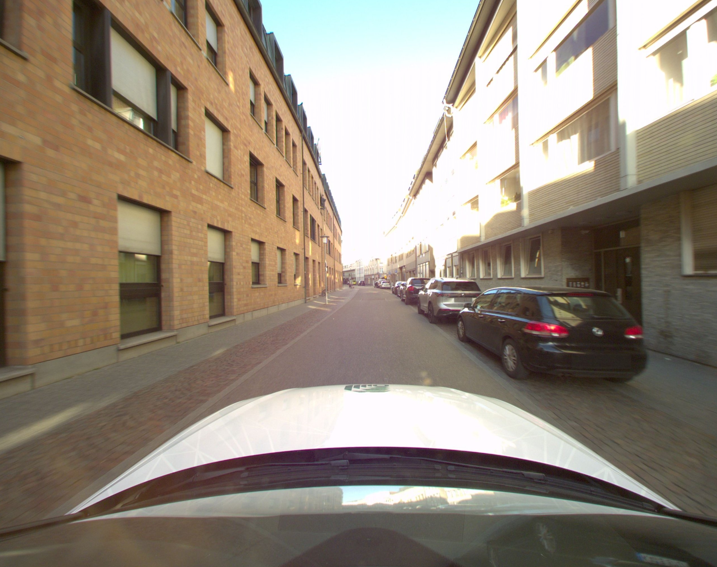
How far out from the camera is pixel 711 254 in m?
4.56

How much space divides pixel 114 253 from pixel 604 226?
13.6m

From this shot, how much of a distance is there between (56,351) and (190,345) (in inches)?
102

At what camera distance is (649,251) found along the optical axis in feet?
18.3

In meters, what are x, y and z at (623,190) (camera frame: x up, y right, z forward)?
(1.79, 5.19, 5.22)

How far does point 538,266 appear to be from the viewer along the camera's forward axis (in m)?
9.62

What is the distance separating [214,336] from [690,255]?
440 inches

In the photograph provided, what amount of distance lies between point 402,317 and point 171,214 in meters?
8.23

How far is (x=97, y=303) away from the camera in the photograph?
541cm

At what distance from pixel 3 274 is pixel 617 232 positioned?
1481 centimetres

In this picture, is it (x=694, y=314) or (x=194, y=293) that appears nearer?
(x=694, y=314)

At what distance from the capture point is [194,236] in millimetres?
8280

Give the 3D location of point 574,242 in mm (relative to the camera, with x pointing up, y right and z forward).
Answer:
(1230, 6585, 8179)

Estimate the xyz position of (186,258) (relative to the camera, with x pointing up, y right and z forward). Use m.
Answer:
(0.70, -4.91, 7.86)

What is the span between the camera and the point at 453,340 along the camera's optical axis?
6.79 m

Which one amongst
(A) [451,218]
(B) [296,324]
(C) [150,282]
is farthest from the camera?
(A) [451,218]

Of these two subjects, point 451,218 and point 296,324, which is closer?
point 296,324

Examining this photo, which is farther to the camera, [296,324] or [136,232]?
[296,324]

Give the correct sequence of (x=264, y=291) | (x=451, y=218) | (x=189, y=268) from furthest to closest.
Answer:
(x=451, y=218) > (x=264, y=291) > (x=189, y=268)

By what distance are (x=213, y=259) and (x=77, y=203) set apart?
4.62 m

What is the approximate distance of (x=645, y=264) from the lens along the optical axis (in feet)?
18.6

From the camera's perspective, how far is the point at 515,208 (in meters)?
10.2

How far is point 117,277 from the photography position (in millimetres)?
5834
